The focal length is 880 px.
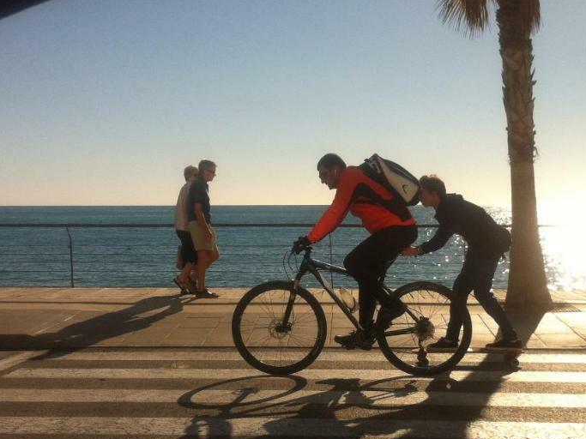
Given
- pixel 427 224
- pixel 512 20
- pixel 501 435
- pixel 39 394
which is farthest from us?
pixel 427 224

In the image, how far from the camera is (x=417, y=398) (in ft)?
20.7

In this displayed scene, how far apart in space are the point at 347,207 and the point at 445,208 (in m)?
0.88

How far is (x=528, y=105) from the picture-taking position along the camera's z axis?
1126 centimetres

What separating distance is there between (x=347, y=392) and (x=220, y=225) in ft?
27.9

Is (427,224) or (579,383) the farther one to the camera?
(427,224)

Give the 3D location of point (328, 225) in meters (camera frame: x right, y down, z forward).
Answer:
(0.28, 0.05, 7.03)

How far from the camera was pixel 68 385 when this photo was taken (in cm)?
680

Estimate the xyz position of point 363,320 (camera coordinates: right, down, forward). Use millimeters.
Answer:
(568, 814, 7101)

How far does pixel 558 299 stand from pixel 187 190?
5.30 m

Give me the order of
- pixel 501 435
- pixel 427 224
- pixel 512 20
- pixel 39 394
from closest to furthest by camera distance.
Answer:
1. pixel 501 435
2. pixel 39 394
3. pixel 512 20
4. pixel 427 224

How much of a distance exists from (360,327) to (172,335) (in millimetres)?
2778

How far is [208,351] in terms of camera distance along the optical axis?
27.5 ft

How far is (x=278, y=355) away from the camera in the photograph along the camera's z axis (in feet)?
23.5

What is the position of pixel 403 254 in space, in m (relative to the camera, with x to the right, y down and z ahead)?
(0.88, 0.28, 6.98)

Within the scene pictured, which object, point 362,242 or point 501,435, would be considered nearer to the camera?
point 501,435

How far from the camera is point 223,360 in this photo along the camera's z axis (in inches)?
312

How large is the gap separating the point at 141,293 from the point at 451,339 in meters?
6.99

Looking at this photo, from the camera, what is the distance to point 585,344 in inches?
335

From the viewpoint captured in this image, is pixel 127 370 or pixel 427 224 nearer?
pixel 127 370

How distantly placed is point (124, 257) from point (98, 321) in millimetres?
64140

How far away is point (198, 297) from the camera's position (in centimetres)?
1225

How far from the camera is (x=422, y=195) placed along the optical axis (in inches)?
285
